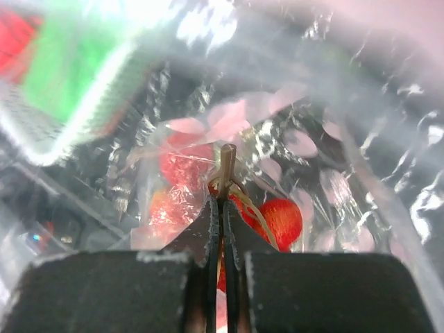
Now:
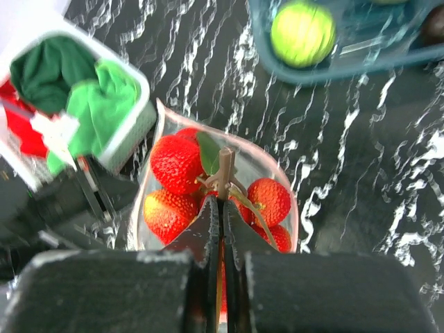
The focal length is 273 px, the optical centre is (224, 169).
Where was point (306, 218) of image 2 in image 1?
[420, 212]
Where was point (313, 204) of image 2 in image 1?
[439, 191]
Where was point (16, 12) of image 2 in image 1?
out of view
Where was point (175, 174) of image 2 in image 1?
moved
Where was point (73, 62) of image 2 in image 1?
out of view
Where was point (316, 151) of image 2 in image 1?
out of view
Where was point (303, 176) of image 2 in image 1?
[428, 142]
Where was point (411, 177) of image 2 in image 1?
out of view
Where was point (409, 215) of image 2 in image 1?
out of view
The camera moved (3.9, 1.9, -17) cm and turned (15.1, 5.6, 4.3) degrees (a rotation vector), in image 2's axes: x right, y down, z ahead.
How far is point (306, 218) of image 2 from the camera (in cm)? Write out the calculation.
Match in image 1: (420, 212)
Lens distortion: small
With the camera's turn undone = (420, 212) rotated by (-15.1, -5.6, -4.3) degrees = (399, 271)
Disparity in x = 399 - 306 = 93 px
Pixels from centre = 399 - 224 = 175 px
Depth = (focal length * move right - pixels from centre * move ahead) / disparity = (273 * 3.9 - 175 * (-17)) / 93 = (1064.7 - (-2975)) / 93 = 4039.7 / 93 = 43.4 cm
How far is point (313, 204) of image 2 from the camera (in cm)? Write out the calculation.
Match in image 1: (439, 191)
Lens distortion: small
With the camera's turn undone = (439, 191) rotated by (-15.1, -5.6, -4.3) degrees = (411, 247)
Disparity in x = 411 - 313 = 98 px
Pixels from centre = 411 - 224 = 187 px
Depth = (focal length * move right - pixels from centre * move ahead) / disparity = (273 * 3.9 - 187 * (-17)) / 98 = (1064.7 - (-3179)) / 98 = 4243.7 / 98 = 43.3 cm
